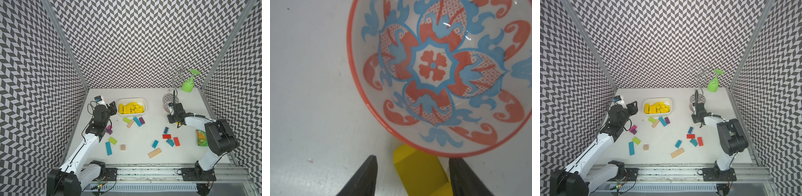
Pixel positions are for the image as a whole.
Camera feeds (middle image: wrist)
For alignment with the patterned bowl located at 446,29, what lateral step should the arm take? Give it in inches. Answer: 1.3 inches to the right
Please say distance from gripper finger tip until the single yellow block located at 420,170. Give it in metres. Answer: 0.010 metres
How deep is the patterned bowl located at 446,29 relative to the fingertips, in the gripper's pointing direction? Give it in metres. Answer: 0.068 metres
